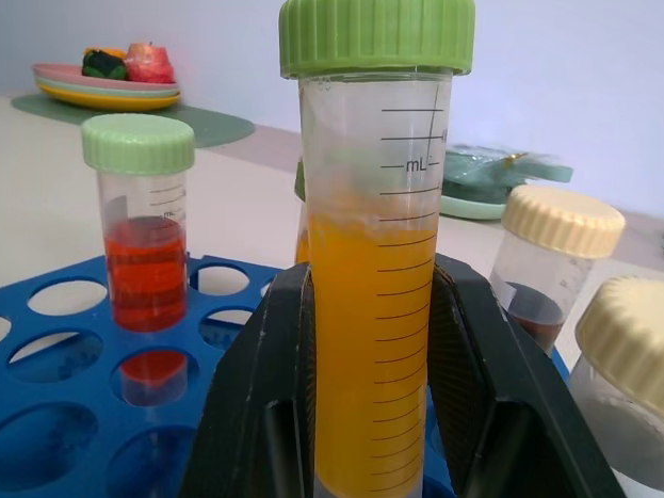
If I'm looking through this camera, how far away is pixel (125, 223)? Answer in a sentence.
The camera is 0.136 meters from pixel (125, 223).
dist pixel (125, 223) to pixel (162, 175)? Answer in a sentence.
I'd say 0.021 meters.
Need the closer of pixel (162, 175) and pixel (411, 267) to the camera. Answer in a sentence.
Pretty sure it's pixel (411, 267).
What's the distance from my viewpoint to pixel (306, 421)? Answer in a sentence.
That's 0.060 meters.
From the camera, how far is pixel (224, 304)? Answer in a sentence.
I'd say 0.176 meters.
